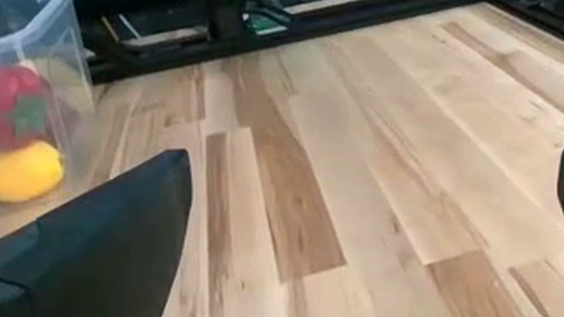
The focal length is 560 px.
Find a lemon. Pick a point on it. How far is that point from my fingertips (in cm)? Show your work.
Where the fingertips would meet: pixel (387, 172), depth ≈ 10.9 cm
Lemon: pixel (21, 173), depth ≈ 46.3 cm
Ahead = object depth - fingertip depth = 46.3 - 10.9 = 35.4 cm
Right of the fingertips ≈ -26.9 cm
Down from the fingertips ≈ 6.1 cm
Straight-line distance = √(ahead² + right² + down²) = √(35.4² + (-26.9)² + 6.1²) = 44.9 cm
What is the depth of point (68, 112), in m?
0.51
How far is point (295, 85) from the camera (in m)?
0.63
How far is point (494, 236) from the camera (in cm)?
35.7
